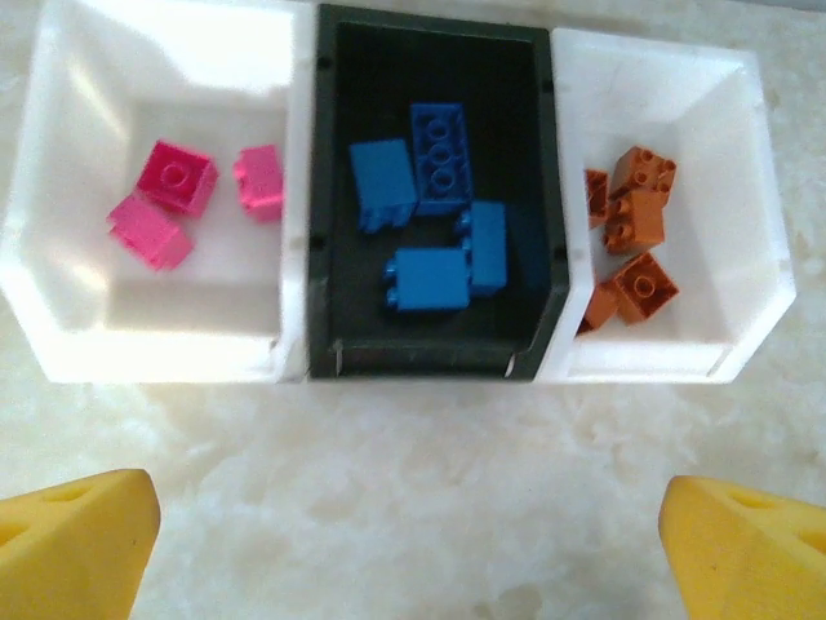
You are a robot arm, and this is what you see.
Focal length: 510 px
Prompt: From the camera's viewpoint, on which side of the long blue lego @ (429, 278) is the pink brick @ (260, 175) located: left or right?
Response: left

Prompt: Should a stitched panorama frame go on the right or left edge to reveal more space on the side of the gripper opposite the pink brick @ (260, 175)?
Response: right

